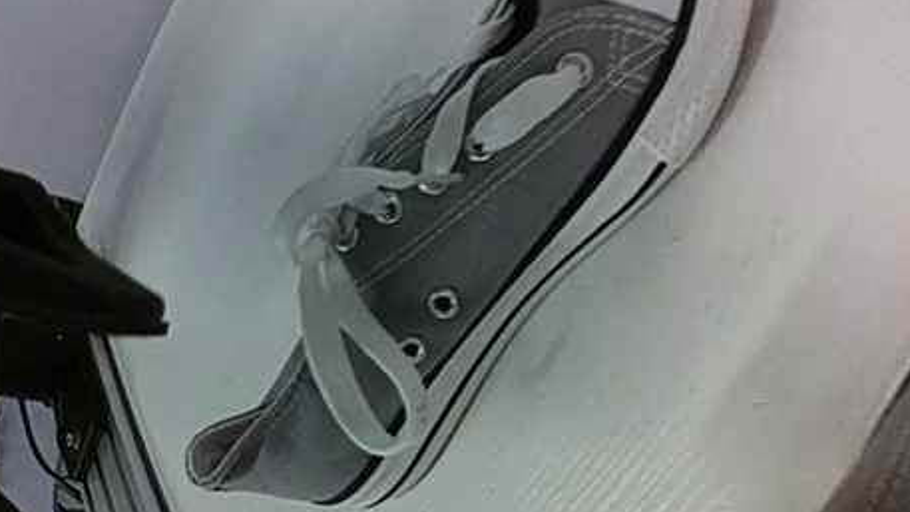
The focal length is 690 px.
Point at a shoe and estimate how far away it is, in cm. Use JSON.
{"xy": [490, 172], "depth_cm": 18.4}
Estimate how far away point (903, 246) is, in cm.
14.0
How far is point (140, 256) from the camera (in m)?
0.48
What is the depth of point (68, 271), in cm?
9.1
